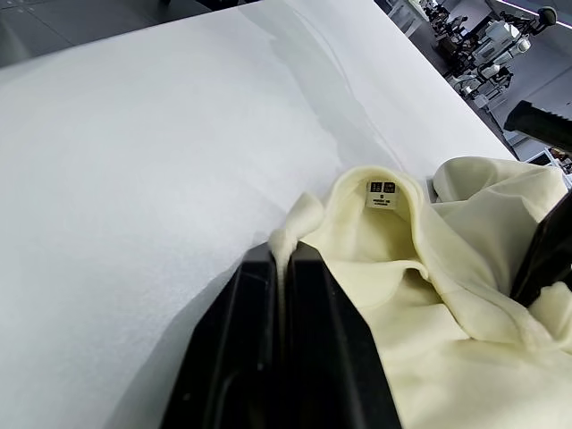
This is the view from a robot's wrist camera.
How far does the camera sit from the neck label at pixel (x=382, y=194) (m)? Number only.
0.127
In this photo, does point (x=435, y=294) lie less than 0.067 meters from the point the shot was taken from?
nope
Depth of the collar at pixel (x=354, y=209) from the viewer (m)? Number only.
0.126
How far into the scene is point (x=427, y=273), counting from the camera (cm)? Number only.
12.2
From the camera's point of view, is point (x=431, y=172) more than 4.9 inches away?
yep
